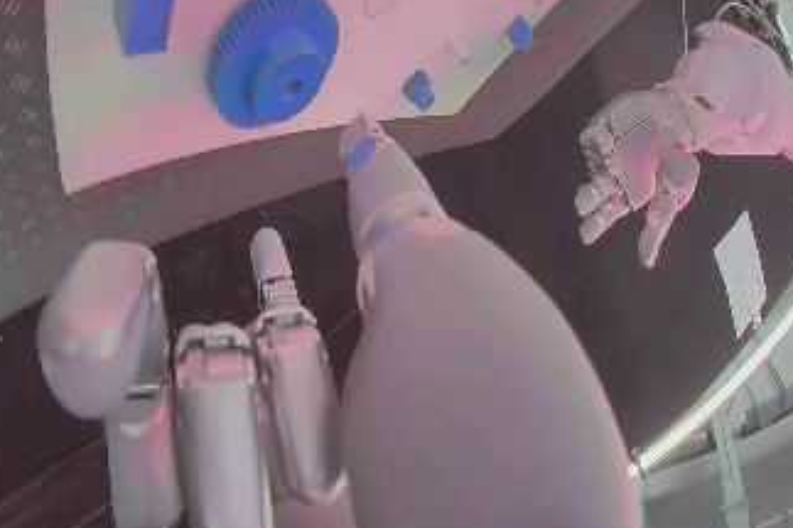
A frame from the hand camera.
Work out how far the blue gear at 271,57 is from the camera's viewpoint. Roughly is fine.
11 cm.
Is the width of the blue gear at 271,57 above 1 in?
Yes.
